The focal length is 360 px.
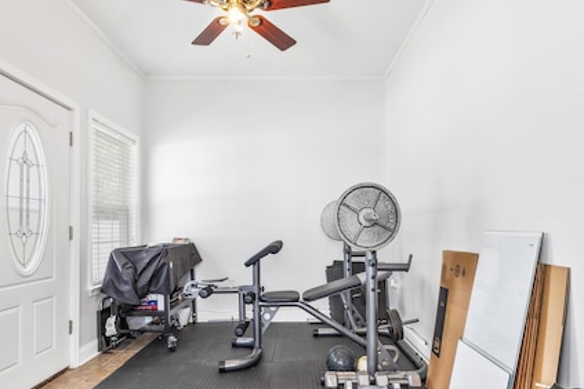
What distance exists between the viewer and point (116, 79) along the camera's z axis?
3.83m

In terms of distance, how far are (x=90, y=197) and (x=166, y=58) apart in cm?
167

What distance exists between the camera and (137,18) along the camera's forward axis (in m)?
3.30

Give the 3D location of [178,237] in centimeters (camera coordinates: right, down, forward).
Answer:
(-127, 52, 422)

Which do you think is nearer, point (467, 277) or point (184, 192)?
point (467, 277)

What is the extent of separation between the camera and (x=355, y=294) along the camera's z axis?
11.0ft

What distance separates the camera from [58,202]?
291 centimetres

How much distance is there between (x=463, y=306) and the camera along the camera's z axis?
6.81 feet

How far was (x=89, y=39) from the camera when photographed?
3375mm

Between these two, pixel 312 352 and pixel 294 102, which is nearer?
pixel 312 352

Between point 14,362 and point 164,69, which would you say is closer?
point 14,362

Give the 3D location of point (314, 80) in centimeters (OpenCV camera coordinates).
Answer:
(28, -130, 436)

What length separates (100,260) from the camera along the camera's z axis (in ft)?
11.3

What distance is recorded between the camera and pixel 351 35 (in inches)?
134

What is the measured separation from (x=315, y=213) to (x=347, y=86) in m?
1.53

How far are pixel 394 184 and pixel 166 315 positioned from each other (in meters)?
2.64

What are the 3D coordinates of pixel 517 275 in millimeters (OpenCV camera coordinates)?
(1059, 380, 1595)

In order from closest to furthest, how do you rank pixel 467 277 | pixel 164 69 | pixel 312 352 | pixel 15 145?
pixel 467 277, pixel 15 145, pixel 312 352, pixel 164 69

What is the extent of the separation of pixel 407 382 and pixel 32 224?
278 centimetres

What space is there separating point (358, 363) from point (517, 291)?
134cm

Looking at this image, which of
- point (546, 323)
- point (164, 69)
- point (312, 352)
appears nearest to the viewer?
point (546, 323)

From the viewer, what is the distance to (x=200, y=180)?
4.33 m

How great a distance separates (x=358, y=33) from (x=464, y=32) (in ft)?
3.91
